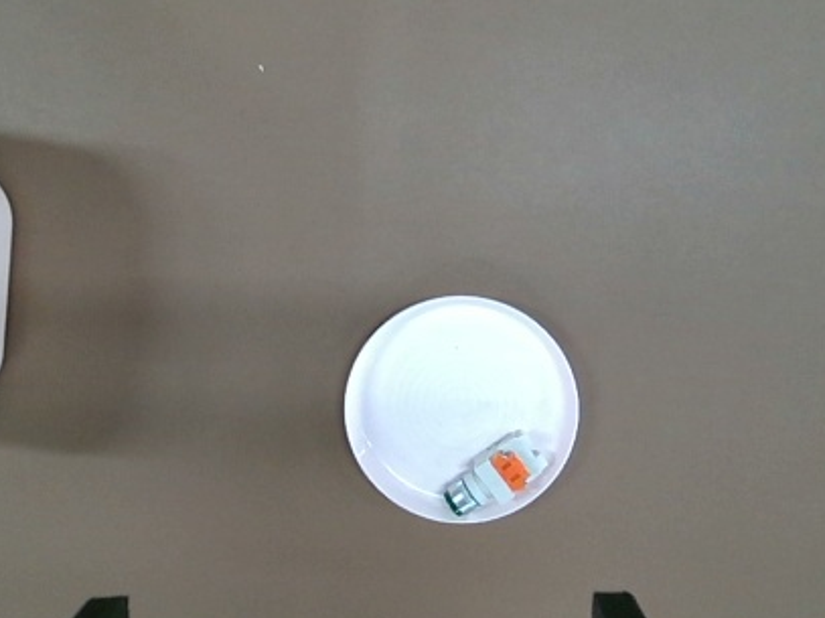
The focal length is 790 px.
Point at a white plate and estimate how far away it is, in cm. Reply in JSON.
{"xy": [461, 371], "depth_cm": 62.5}
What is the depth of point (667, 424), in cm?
63.0
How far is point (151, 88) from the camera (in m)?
0.617
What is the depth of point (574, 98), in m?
0.599
